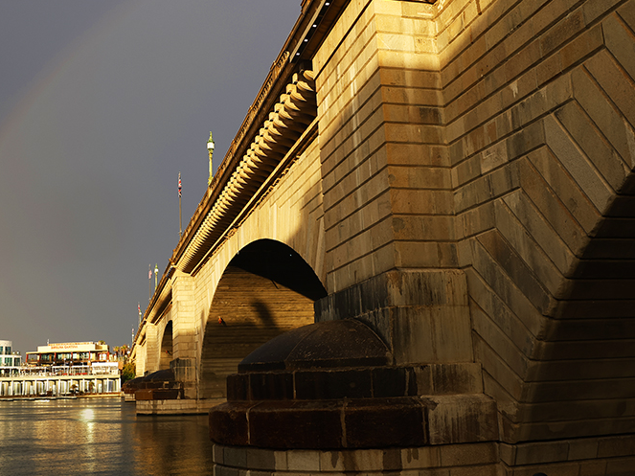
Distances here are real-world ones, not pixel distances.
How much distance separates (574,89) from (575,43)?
0.49 metres

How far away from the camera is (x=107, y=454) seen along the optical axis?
62.7ft

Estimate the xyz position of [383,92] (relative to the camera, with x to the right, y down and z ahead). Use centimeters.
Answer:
(93, -208, 985)

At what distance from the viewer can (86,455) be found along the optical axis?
19.1 m

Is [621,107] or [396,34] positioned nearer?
[621,107]

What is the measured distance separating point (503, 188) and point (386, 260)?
6.13 feet

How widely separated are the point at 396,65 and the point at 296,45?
12.4 feet

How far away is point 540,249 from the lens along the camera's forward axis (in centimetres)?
792

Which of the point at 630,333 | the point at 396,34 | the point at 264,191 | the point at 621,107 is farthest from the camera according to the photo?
the point at 264,191

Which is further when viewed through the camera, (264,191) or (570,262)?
(264,191)

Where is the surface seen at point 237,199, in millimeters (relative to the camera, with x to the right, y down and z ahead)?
(-2829, -1347, 24017)

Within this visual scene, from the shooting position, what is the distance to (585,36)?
7.28 m

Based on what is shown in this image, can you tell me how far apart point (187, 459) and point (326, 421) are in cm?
966

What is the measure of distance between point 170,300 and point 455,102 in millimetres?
41919

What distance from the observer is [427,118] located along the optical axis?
395 inches

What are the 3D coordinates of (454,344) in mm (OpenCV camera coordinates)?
(1800, 1401, 9378)

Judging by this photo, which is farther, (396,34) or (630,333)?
(396,34)

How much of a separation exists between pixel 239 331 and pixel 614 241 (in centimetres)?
3062

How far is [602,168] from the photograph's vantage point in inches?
276

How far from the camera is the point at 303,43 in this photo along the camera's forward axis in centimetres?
1273

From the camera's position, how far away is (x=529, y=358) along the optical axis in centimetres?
819

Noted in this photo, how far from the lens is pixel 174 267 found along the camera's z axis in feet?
139

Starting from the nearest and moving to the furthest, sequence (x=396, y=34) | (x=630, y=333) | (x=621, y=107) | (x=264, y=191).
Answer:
(x=621, y=107), (x=630, y=333), (x=396, y=34), (x=264, y=191)
